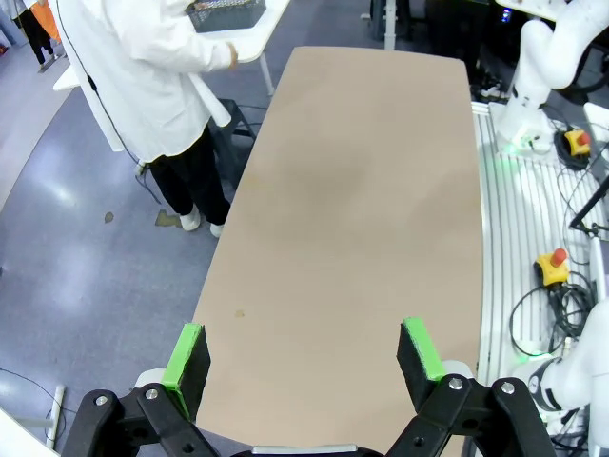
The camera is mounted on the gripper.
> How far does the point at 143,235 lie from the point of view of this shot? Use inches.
76in
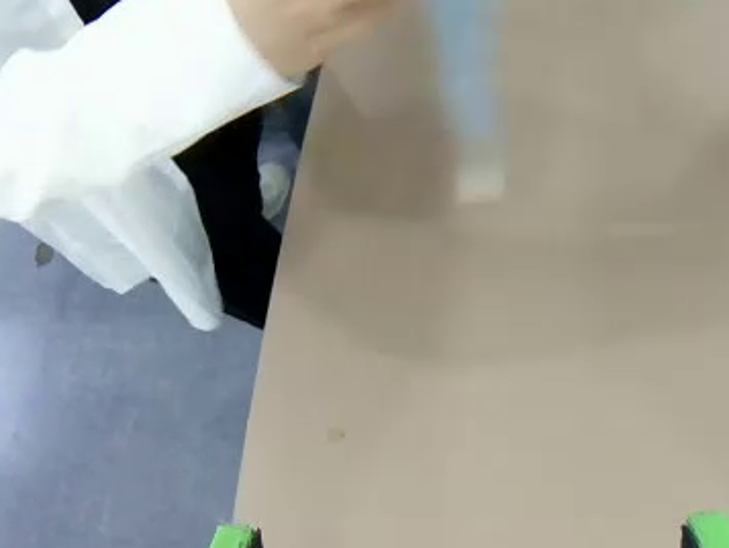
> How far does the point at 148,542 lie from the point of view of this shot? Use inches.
68in
